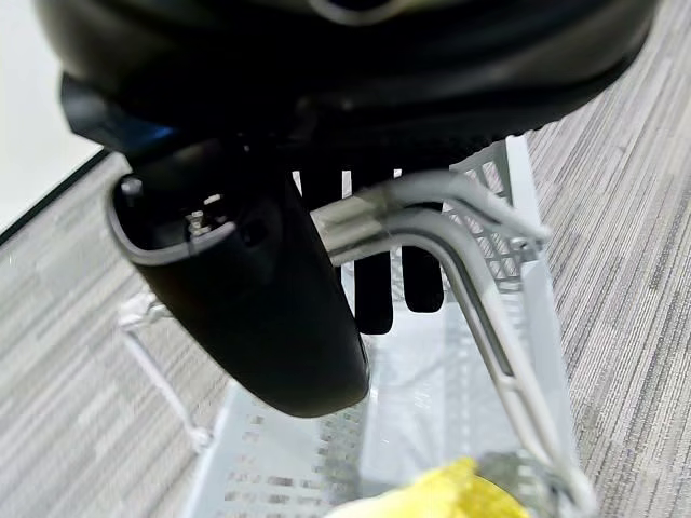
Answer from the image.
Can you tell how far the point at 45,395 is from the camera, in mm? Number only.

868

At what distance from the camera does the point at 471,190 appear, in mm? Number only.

92

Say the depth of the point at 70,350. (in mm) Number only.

942

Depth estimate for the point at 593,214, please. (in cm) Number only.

70.4

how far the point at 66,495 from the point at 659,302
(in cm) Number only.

122.8

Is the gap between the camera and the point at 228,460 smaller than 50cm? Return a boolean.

True

